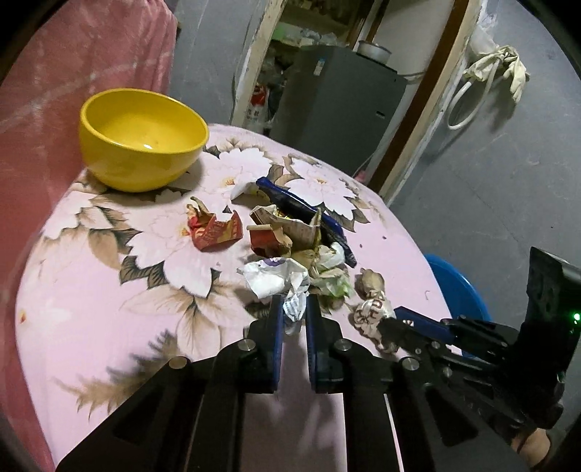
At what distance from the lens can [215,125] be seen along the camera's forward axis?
12.50 inches

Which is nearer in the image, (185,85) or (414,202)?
(185,85)

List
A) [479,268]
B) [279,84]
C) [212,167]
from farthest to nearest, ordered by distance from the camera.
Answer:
[279,84] → [479,268] → [212,167]

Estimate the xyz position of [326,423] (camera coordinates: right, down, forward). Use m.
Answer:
(0.022, 0.111, 0.105)

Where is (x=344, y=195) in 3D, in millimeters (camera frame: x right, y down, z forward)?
(71, -67, 293)

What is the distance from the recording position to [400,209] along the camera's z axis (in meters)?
1.018

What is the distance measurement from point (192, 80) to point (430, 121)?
88.4 centimetres

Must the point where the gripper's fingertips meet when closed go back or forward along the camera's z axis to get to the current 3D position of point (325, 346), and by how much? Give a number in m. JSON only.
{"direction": "back", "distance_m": 0.053}

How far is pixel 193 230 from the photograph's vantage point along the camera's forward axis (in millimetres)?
170

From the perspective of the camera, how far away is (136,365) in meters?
0.086

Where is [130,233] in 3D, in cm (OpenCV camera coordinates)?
(-12.3, -0.9, 13.9)

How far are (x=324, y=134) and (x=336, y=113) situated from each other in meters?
0.132

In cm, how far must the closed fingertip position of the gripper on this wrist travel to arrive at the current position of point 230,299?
4.3

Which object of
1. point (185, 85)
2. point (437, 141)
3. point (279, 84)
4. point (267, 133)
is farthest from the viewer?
point (267, 133)

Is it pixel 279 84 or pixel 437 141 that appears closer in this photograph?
pixel 437 141

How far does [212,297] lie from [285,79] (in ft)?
5.148

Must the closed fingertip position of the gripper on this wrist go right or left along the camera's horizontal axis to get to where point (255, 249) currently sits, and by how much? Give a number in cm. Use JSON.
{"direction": "left", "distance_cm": 2.7}

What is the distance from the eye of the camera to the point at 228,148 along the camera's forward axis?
263mm

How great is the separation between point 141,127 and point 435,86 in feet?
3.340

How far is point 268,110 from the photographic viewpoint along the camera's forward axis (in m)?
1.354

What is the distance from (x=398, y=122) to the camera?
1.015 metres

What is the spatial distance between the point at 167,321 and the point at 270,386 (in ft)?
0.269

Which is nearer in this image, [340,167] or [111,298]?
[111,298]

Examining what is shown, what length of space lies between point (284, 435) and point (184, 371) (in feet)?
0.259

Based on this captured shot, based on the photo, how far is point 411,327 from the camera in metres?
0.138

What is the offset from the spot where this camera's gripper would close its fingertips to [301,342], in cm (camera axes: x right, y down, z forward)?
(0.7, 3.1, 1.0)

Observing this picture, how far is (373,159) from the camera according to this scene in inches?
45.91
